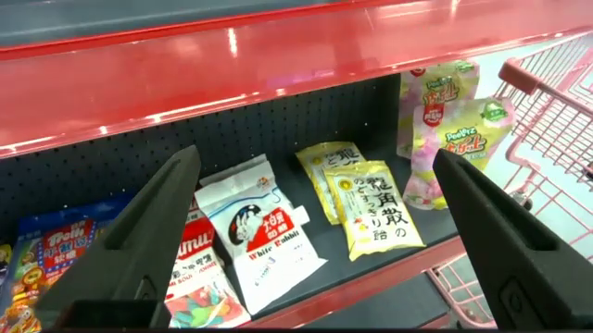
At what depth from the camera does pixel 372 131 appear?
2.261 ft

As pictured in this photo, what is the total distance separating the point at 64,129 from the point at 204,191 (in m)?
0.380

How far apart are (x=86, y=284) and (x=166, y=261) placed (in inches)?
1.08

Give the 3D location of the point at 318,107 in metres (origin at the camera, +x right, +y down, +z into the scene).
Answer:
(0.044, -0.125, 0.597)

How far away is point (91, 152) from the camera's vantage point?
0.479 m

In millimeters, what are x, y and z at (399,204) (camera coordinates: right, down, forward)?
(188, 60, 553)

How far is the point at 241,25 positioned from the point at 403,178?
0.531 meters

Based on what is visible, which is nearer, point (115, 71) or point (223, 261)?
point (115, 71)

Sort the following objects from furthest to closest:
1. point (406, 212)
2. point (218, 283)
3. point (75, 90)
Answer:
point (406, 212) → point (218, 283) → point (75, 90)

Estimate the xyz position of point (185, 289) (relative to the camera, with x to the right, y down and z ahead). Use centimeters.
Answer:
(-15.8, 16.9, 43.7)

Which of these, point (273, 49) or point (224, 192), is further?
point (224, 192)

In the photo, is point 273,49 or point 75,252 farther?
point 75,252

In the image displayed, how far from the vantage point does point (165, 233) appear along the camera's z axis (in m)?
0.095

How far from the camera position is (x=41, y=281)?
43.3 cm

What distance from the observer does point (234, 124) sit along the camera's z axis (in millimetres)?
551

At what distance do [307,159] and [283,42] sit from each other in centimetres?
48.3

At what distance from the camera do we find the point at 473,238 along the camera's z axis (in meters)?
0.102

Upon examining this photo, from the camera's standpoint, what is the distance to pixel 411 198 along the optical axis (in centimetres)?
56.7

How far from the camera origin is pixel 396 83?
60.1cm

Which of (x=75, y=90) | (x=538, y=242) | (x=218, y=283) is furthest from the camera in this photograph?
(x=218, y=283)

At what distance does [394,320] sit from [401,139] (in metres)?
0.498

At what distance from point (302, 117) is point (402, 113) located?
0.203m

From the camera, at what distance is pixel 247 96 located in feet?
0.500
